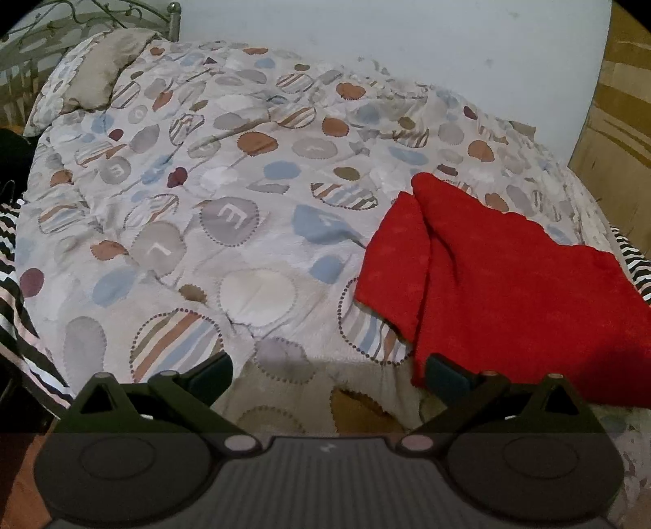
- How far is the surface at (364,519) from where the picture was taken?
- about 1.5 in
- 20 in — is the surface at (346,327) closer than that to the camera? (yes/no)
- yes
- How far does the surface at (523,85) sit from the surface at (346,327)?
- about 61.6 in
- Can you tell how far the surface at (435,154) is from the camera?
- about 19.7 in
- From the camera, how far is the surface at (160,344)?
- about 8.1 in
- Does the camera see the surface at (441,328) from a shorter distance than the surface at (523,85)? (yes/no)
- yes
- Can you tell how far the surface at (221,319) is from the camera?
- about 9.2 in
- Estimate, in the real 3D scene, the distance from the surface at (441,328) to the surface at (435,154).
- about 15.9 in
